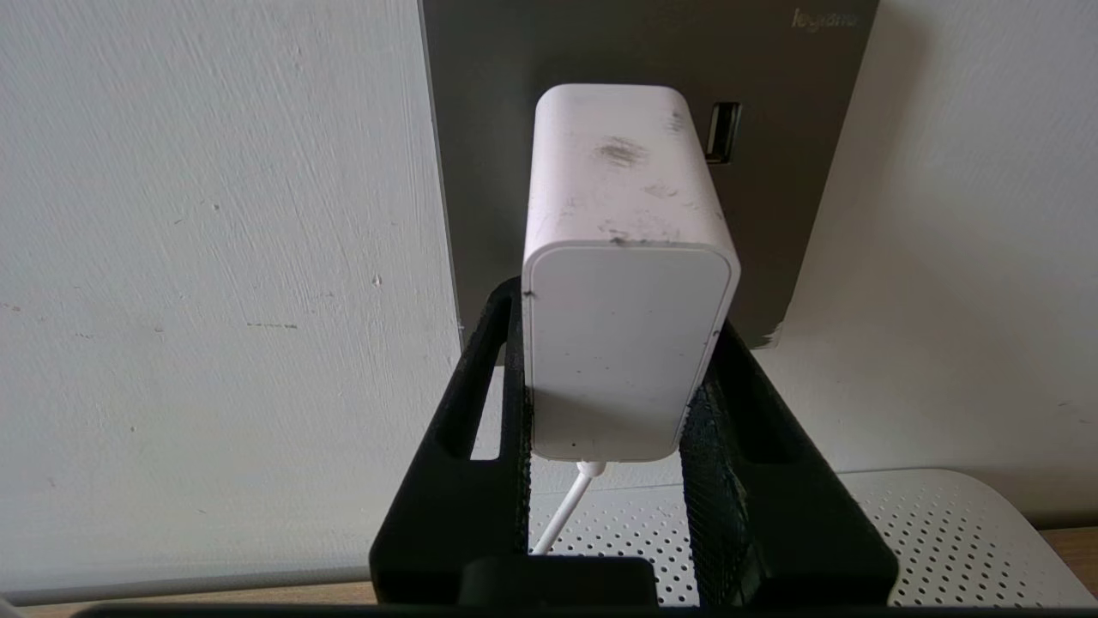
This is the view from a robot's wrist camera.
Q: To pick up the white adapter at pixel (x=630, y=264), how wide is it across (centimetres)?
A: I'd put it at 3.2 cm.
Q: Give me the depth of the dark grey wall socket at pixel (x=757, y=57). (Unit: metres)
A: Depth: 0.114 m.
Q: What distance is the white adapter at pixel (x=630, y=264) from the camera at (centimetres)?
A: 8.1 cm.
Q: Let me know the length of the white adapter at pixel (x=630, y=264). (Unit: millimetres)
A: I'd guess 75 mm.
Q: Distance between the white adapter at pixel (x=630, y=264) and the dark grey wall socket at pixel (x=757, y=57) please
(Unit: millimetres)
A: approx 64 mm
